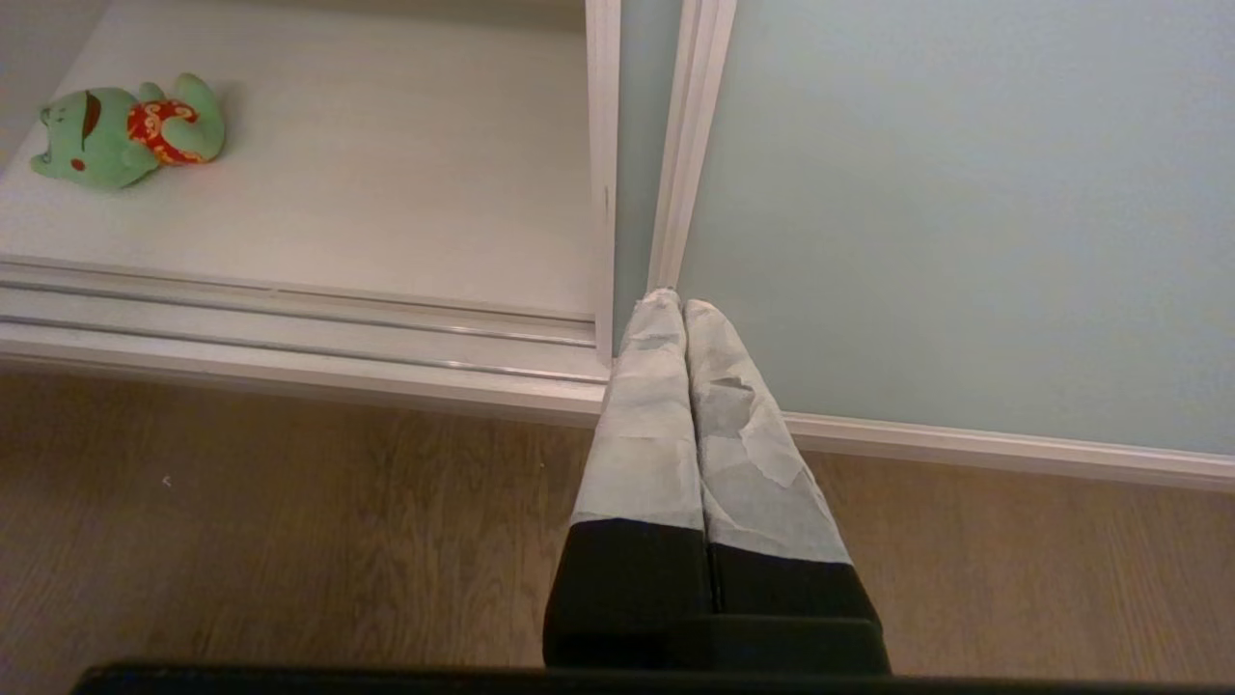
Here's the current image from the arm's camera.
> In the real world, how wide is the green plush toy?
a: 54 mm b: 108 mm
b: 108 mm
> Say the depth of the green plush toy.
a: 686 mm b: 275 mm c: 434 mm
a: 686 mm
